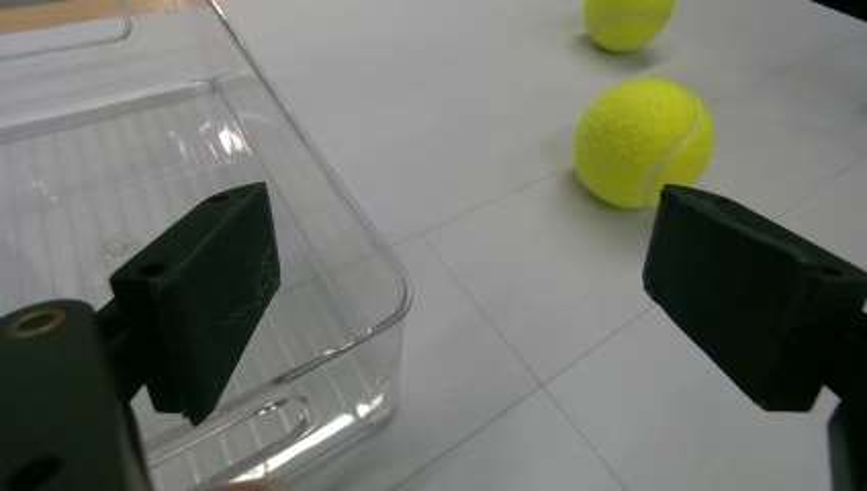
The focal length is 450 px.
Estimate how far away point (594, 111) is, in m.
0.223
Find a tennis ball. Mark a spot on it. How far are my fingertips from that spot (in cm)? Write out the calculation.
Where the fingertips would meet: pixel (453, 226), depth ~ 10.8 cm
Tennis ball: pixel (645, 127), depth ~ 20.3 cm
Forward = object depth - fingertip depth = 20.3 - 10.8 = 9.5 cm
Right of the fingertips ~ 9.3 cm
Down from the fingertips ~ -5.0 cm
Total distance = sqrt(forward**2 + right**2 + down**2) = sqrt(9.5**2 + 9.3**2 + (-5.0)**2) = 14.2 cm
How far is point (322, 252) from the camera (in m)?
0.208
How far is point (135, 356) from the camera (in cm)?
6.7
